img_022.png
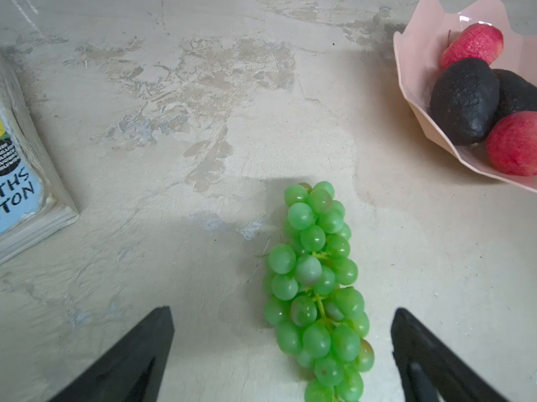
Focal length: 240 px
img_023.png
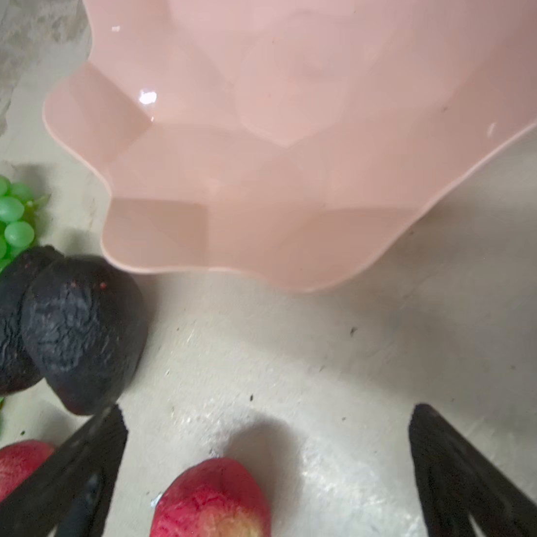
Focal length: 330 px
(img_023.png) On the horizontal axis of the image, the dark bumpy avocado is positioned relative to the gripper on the left.
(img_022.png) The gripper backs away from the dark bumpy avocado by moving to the left.
